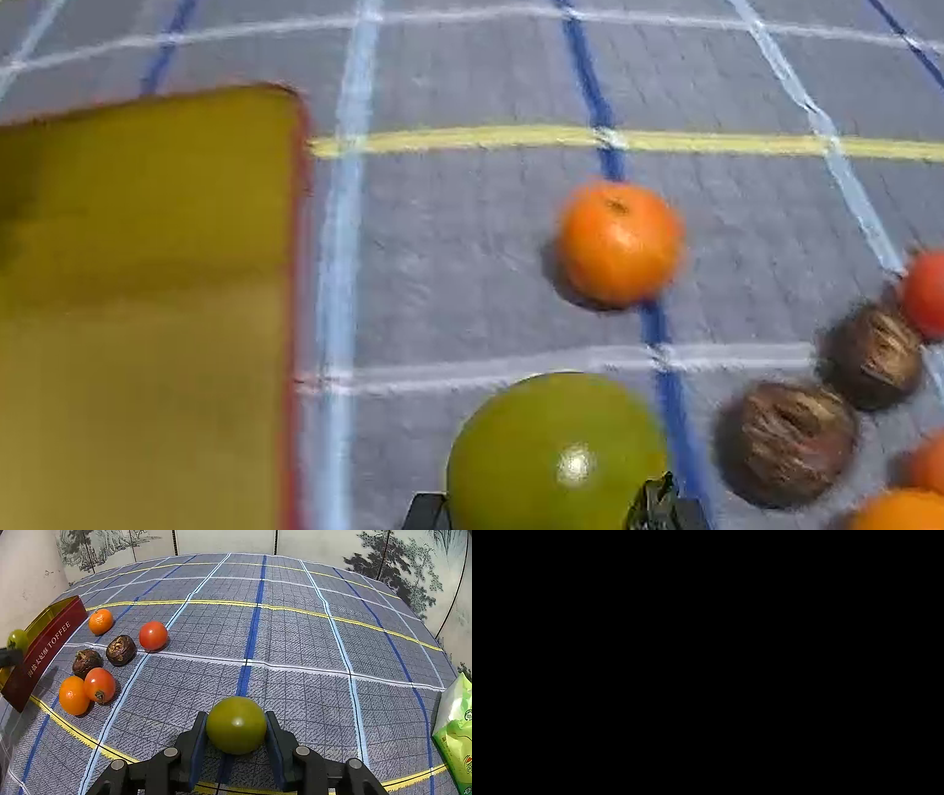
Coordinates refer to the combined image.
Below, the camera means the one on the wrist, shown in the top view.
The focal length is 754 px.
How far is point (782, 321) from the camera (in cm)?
25.2
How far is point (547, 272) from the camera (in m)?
0.257
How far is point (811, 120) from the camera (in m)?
0.330
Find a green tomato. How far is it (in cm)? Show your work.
Pixel: (556, 490)
Opposite edges: (447, 461), (633, 509)
Size in pixels = sqrt((633 - 447)^2 + (509 - 461)^2) = 192 px
Actual size: about 3.2 cm
Distance = focal length * actual size / size in pixels = 754 * 3.2 / 192 = 12.6 cm
